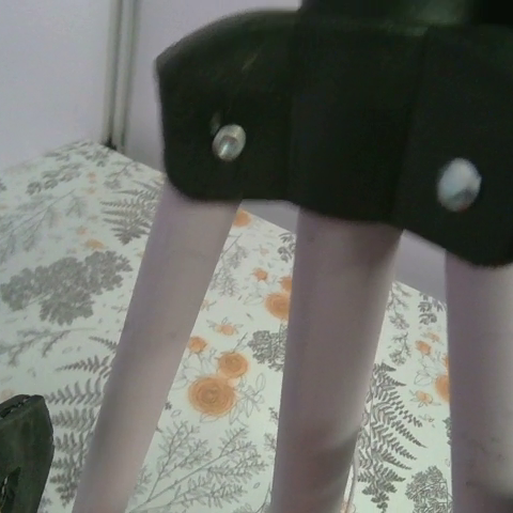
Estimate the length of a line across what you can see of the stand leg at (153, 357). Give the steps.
Actual size ≈ 1.2 cm
Edge pixels: (119, 346), (177, 365)
Size in the image = √((177 - 119)² + (365 - 346)²) = 61 px
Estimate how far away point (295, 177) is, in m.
0.072
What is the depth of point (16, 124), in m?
0.570
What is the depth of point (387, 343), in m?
0.506
